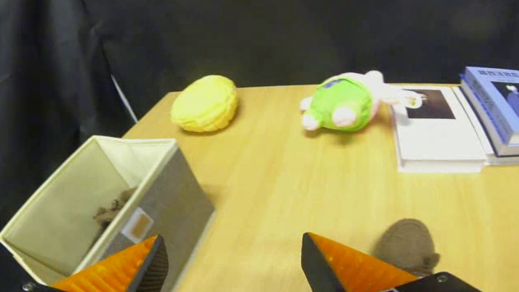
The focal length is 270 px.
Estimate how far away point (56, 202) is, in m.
0.318
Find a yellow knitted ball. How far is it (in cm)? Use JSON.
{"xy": [205, 103], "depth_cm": 58.4}
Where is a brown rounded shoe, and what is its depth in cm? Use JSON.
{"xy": [407, 245], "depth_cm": 23.2}
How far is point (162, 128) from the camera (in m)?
0.705
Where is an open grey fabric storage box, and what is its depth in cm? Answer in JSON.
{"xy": [85, 208], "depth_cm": 35.9}
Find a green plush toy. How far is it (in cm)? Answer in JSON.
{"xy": [343, 102], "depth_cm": 42.4}
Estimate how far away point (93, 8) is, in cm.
92.5
